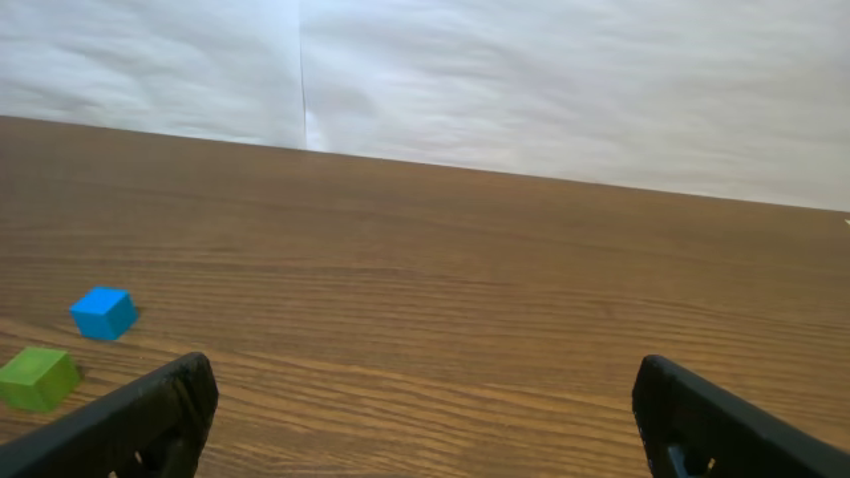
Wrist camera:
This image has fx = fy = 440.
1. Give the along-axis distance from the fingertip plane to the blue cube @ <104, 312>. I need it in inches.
6.6 inches.
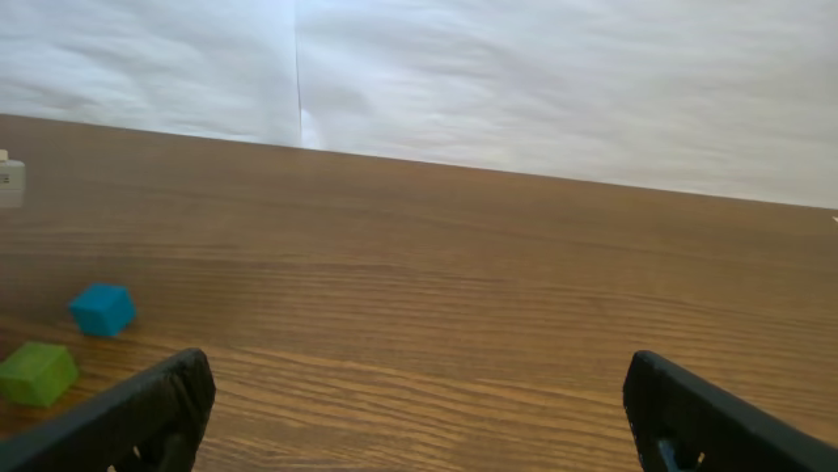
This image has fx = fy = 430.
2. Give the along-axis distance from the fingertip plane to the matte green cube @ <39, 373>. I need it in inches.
4.3 inches.
